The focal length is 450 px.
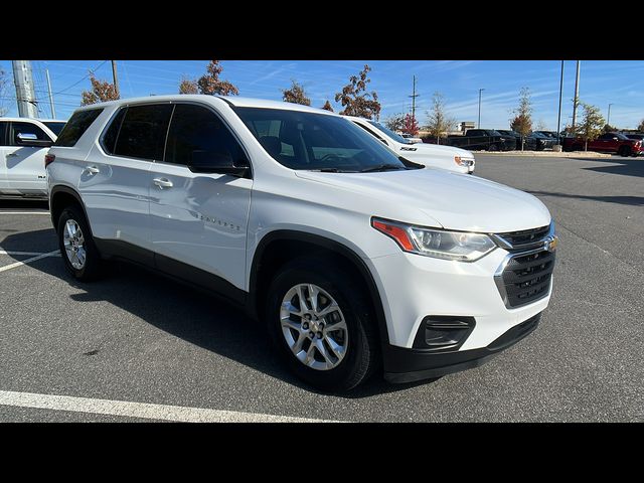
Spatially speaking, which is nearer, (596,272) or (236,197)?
(236,197)

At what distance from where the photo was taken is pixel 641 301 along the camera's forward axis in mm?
4367

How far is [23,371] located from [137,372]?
2.58 feet

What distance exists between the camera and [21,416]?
2576 millimetres

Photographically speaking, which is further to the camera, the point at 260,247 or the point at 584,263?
the point at 584,263

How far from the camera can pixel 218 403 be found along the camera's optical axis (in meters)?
2.74

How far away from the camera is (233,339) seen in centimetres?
361

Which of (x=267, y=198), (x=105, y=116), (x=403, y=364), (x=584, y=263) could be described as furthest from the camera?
(x=584, y=263)

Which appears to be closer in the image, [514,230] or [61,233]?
[514,230]

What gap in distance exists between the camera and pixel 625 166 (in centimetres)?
2272

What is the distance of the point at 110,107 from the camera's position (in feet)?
15.2

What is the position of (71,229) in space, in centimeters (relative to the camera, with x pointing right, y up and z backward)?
(-273, 13, -490)

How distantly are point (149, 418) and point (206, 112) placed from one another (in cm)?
226

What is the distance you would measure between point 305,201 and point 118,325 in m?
2.19

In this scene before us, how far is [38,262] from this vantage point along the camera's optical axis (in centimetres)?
567

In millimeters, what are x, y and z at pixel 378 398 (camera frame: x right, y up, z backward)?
(355, -982, -2795)

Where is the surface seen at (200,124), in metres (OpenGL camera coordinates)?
(-0.97, 0.94, -3.60)

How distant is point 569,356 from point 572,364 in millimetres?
124

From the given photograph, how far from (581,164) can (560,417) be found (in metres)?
25.4

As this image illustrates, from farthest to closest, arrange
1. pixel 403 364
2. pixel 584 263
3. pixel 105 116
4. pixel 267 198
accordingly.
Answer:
pixel 584 263 > pixel 105 116 > pixel 267 198 > pixel 403 364

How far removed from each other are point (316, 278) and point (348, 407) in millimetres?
805

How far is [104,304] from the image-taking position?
431cm

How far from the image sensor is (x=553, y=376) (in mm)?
3043
